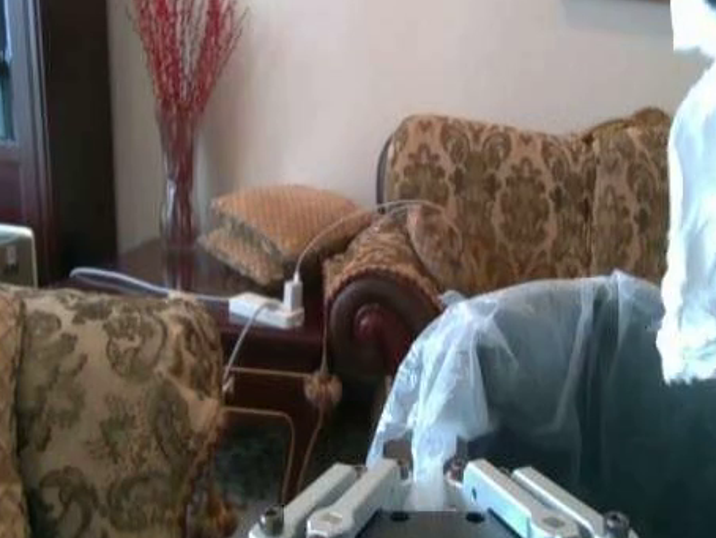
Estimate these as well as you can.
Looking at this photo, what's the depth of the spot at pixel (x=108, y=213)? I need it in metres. Approximately 2.13 meters.
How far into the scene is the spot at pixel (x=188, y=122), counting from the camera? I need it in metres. Approximately 1.94 meters.
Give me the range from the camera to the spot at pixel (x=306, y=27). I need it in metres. Approximately 2.01 meters.
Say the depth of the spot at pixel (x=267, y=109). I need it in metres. Approximately 2.07 meters.
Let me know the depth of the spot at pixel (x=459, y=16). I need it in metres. Approximately 1.95 meters.
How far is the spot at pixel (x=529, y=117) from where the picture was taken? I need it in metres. Approximately 1.98 meters.
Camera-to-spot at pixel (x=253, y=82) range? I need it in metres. Approximately 2.06 meters.
